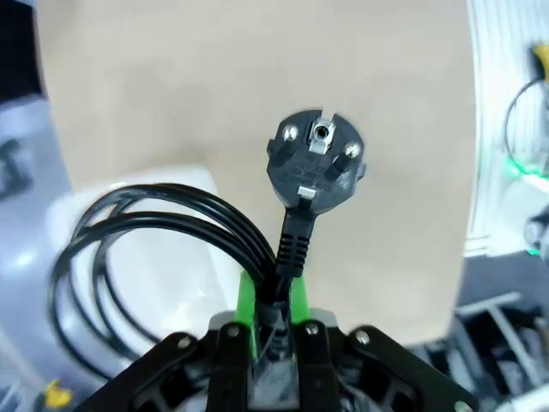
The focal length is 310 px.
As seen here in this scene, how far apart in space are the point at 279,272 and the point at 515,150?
24.59 inches

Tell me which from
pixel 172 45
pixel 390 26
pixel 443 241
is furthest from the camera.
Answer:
pixel 443 241

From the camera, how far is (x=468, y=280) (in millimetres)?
1479

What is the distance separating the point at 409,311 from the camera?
1.585 ft

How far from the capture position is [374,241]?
428 mm

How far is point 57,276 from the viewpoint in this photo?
12.4cm

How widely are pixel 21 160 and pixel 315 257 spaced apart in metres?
1.812

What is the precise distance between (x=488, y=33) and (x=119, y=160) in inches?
25.72

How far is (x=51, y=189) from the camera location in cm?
142.7

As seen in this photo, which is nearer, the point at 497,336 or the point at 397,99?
the point at 397,99

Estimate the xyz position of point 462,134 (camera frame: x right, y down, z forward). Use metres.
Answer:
(0.252, -0.102, 0.352)

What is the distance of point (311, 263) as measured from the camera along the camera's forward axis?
450 mm

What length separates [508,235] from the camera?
531mm

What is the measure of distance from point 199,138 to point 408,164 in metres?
0.272

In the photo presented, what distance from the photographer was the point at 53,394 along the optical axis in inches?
80.66

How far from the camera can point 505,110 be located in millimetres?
456

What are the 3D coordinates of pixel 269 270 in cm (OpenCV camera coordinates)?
(-0.2, 2.6, 13.3)

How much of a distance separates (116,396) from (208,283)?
1.310ft

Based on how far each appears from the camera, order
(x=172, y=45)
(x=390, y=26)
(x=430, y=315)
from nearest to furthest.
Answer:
(x=390, y=26), (x=172, y=45), (x=430, y=315)

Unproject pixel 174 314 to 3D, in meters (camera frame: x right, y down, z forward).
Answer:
(-0.164, 0.171, 0.481)

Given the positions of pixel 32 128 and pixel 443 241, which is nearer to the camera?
pixel 443 241

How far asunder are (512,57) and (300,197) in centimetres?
60.4

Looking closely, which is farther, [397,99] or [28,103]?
[28,103]
